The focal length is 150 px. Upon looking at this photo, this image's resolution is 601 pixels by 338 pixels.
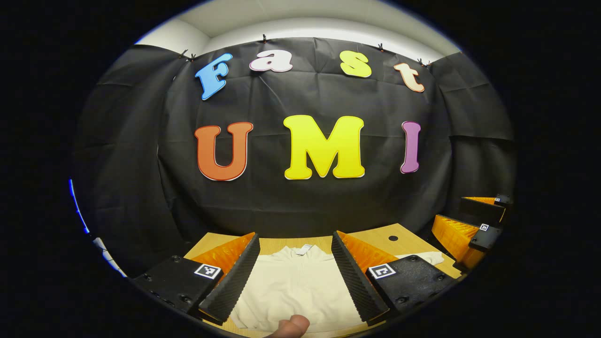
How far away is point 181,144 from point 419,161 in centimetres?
121.6

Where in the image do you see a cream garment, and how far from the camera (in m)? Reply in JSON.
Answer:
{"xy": [291, 286], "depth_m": 0.338}

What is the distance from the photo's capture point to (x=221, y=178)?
0.60 metres

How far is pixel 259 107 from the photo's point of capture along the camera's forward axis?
0.59m

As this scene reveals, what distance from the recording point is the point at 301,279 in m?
0.37

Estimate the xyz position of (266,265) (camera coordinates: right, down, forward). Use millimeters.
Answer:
(-119, 382, 438)

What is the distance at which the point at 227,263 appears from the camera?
7.8 centimetres

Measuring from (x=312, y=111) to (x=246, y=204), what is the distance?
21.23 inches

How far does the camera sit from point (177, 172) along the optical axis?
56.9 cm

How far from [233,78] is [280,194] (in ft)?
2.29

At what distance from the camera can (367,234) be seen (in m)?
0.64

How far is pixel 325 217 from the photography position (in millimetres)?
638

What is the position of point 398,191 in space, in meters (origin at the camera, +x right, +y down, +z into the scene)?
(0.495, 0.104, 0.630)

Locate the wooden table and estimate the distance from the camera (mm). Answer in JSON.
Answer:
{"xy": [375, 234], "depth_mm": 623}

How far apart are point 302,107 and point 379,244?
764mm

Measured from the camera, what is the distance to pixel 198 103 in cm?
57.0
